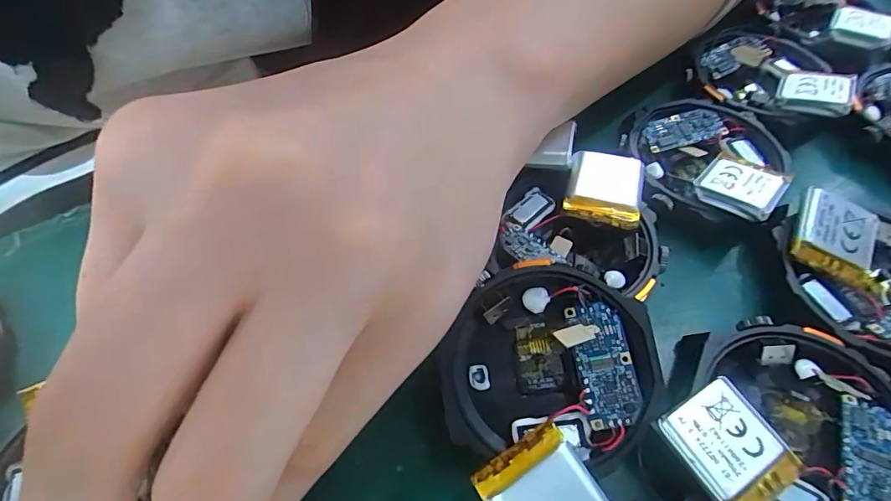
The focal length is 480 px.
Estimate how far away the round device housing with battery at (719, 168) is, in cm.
15.3
